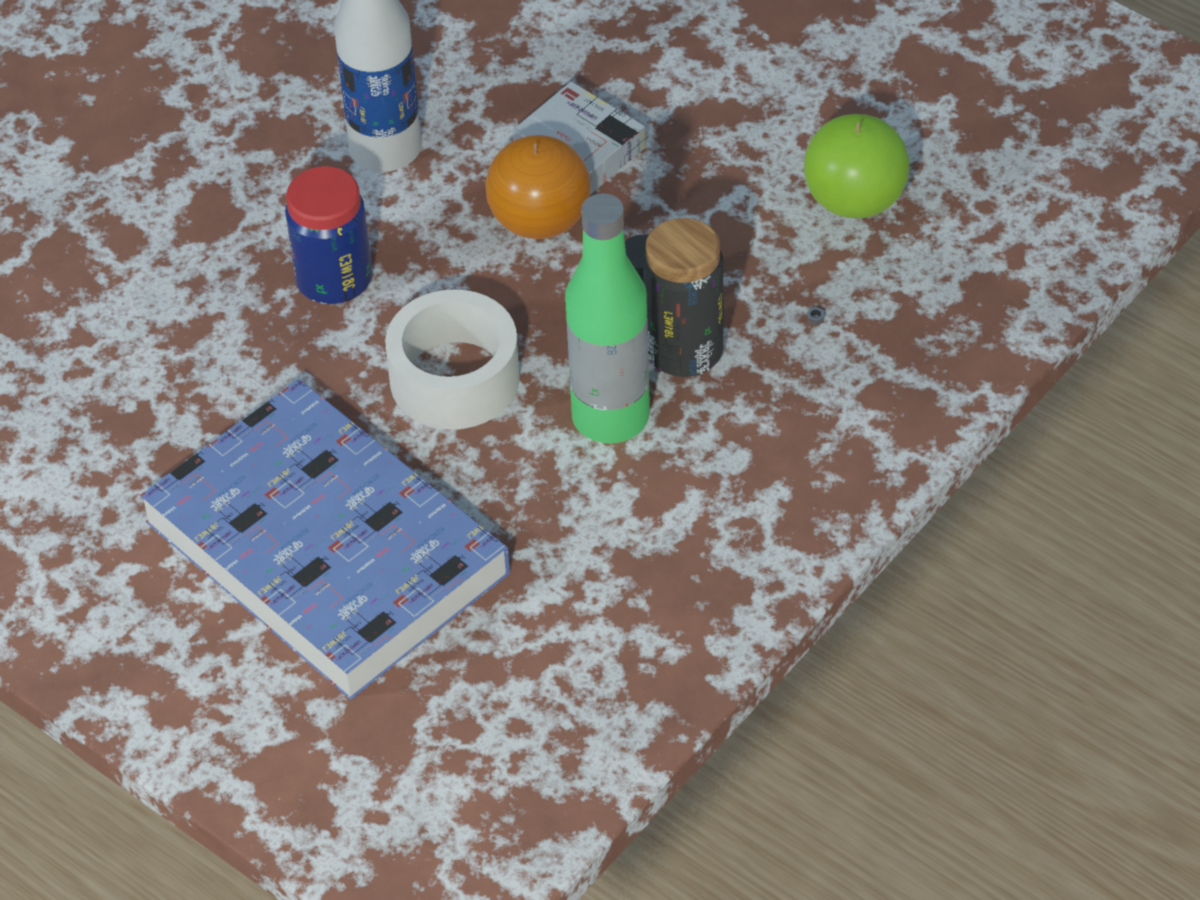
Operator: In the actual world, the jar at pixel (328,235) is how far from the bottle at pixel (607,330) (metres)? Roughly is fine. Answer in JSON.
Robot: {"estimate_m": 0.3}
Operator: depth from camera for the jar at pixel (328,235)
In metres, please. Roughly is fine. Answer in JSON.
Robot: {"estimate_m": 2.7}
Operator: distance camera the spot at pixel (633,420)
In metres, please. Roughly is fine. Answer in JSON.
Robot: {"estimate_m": 2.6}
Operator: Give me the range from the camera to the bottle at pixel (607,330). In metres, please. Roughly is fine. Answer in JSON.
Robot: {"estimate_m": 2.5}
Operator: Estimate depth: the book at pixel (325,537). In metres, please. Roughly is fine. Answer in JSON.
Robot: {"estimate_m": 2.5}
